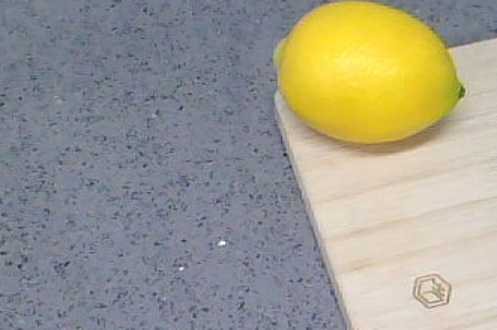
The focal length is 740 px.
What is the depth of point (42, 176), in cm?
39.5
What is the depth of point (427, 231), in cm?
34.9
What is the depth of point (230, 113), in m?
0.414
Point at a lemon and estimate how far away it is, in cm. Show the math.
Position in the image: (367, 75)
Edges: (289, 104), (438, 38)
Apparent size = sqrt((438 - 289)^2 + (104 - 38)^2) = 163 px
Actual size: about 7.5 cm
Distance from the camera = focal length * actual size / apparent size = 740 * 7.5 / 163 = 34.0 cm
